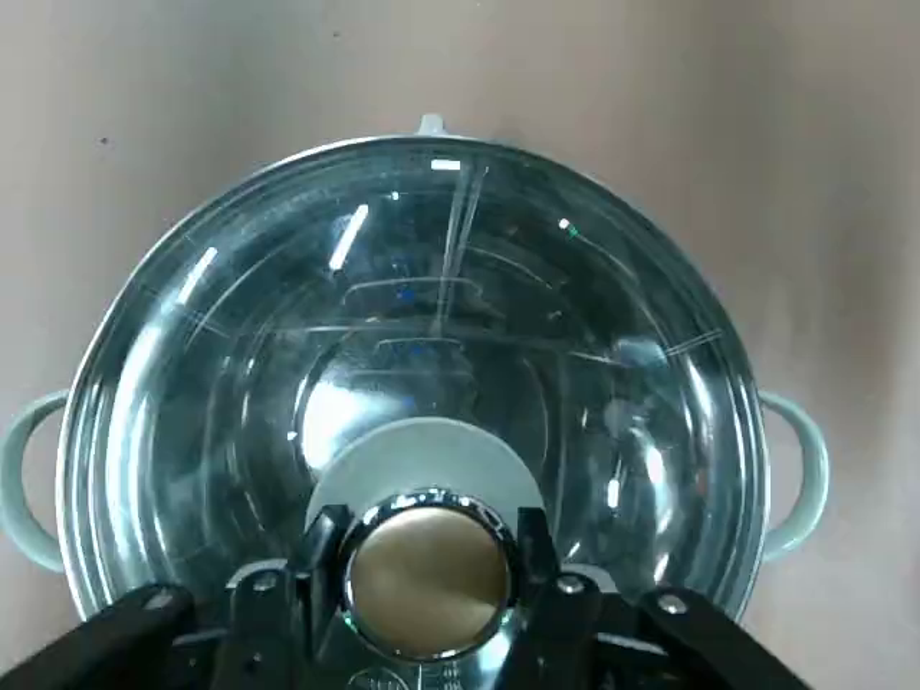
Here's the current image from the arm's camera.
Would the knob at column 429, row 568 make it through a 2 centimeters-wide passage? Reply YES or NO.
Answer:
NO
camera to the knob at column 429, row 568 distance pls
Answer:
13.5 centimeters
